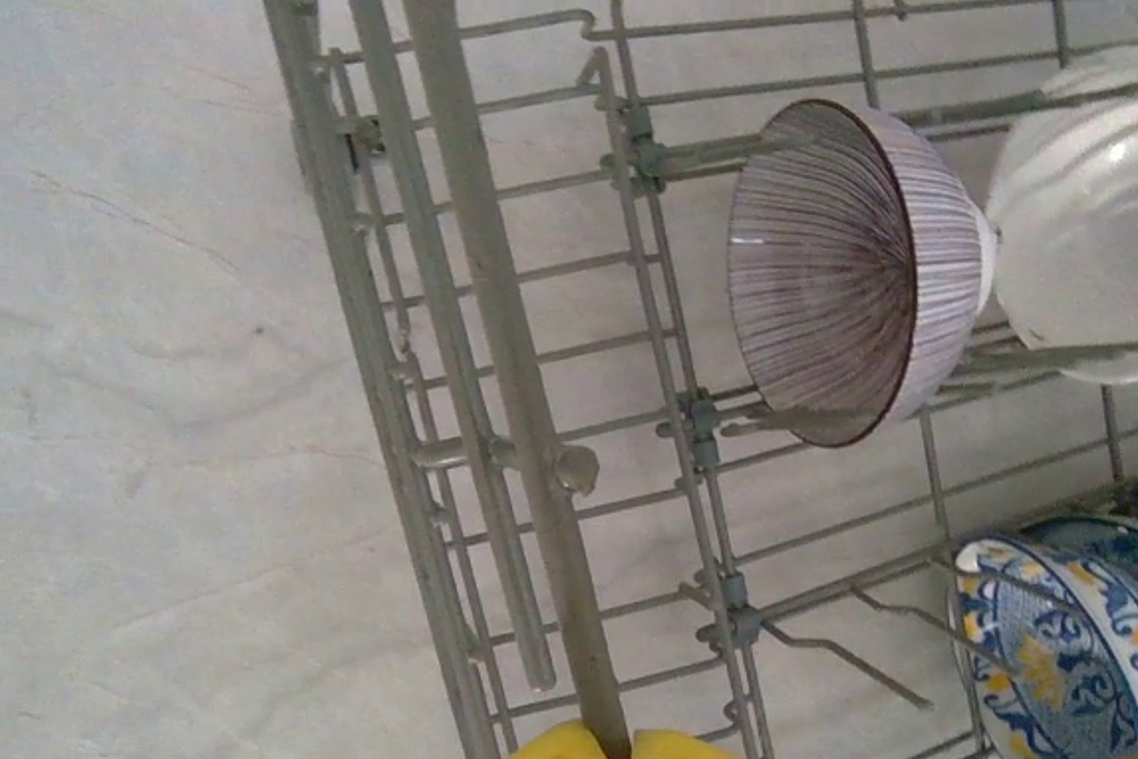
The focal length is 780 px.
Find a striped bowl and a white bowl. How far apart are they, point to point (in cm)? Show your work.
Striped bowl: pixel (862, 247), depth ≈ 24.8 cm
White bowl: pixel (1123, 207), depth ≈ 26.8 cm
Difference in the image plane ≈ 10.0 cm
Depth difference = 26.8 − 24.8 = 2.0 cm
Straight-line distance = √(difference in the image plane² + depth difference²) = √(10.0² + 2.0²) = 10.2 cm
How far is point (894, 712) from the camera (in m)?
0.387
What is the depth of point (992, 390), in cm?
36.8
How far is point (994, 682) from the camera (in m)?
0.356
